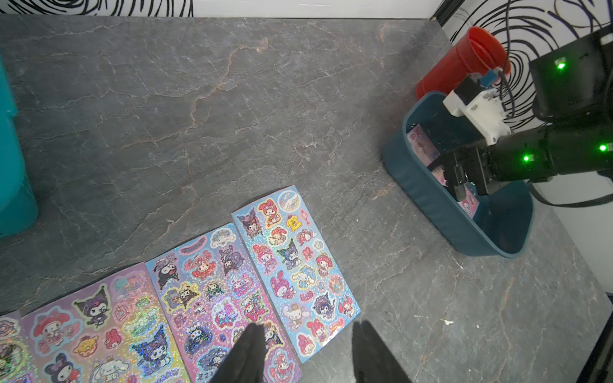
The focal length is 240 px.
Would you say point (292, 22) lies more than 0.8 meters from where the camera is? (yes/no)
No
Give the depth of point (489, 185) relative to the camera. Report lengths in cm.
31.2 centimeters
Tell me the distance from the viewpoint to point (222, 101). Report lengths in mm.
323 millimeters
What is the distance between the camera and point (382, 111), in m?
0.430 meters
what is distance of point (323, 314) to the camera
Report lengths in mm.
273 millimeters
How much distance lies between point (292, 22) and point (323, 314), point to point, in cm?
43.6 centimeters
